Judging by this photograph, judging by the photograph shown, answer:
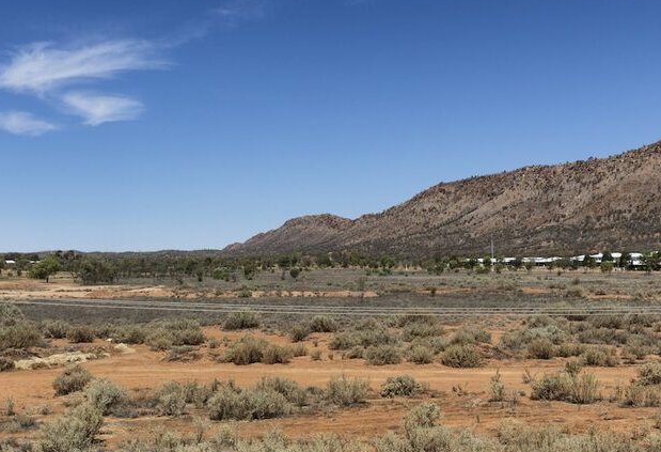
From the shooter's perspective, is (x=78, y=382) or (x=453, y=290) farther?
(x=453, y=290)

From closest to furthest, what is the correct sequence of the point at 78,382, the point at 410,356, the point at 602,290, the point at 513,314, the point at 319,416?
1. the point at 319,416
2. the point at 78,382
3. the point at 410,356
4. the point at 513,314
5. the point at 602,290

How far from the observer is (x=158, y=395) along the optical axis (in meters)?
18.2

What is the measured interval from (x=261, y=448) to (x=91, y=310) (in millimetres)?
38160

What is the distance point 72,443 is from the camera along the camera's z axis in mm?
12286

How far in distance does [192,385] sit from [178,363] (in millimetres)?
7780

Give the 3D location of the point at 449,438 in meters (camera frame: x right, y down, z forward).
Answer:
(2.08, 3.73, 11.77)

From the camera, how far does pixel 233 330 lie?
35.6 metres

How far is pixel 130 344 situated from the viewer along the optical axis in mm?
31612

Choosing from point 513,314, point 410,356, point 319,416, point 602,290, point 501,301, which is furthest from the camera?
point 602,290

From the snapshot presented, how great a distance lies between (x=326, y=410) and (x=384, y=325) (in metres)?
17.5

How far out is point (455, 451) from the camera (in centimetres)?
1082

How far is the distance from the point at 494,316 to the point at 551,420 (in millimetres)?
24186

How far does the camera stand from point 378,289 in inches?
2632

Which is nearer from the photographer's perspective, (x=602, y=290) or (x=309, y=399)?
(x=309, y=399)

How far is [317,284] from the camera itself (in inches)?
3051

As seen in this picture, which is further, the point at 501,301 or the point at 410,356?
the point at 501,301

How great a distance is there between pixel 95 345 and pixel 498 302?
29008mm

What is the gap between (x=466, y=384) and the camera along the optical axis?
1988 cm

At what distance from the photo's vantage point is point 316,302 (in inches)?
2025

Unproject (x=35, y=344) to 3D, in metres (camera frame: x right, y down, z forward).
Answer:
(-12.95, 5.23, 30.25)

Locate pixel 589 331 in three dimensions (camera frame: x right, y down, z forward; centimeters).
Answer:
(1135, 463, 2922)

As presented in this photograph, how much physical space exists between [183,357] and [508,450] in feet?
59.4
